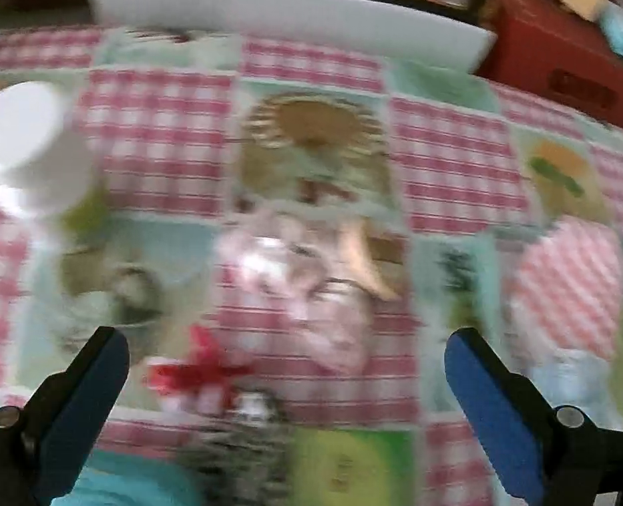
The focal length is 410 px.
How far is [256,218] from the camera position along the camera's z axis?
0.770 feet

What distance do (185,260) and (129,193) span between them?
0.060 meters

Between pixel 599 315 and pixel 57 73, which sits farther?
pixel 57 73

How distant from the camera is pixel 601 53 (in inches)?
16.18

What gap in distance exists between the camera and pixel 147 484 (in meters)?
0.113

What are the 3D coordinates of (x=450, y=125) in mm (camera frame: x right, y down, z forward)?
(119, -105, 320)

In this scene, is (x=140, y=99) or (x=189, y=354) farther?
(x=140, y=99)

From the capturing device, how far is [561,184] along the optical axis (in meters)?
0.328

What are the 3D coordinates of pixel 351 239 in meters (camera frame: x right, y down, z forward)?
(0.022, -0.007, 0.223)

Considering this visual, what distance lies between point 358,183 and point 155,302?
0.155 meters

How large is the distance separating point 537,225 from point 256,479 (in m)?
0.281

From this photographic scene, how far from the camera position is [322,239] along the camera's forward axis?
23.3cm

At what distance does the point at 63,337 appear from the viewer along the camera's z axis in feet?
0.659

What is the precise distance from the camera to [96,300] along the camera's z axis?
215 millimetres

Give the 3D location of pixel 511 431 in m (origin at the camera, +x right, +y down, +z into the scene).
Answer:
(0.044, 0.040, 0.076)

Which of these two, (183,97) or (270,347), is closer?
(270,347)

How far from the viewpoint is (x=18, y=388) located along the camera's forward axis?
181mm

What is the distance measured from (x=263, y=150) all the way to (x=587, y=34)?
0.516m

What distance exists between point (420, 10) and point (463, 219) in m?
0.216

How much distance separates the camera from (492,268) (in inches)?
9.92

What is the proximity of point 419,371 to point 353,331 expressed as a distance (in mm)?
59

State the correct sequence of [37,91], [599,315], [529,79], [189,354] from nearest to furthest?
[37,91] → [189,354] → [599,315] → [529,79]

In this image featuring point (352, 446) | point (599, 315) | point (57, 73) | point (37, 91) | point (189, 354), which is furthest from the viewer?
point (57, 73)
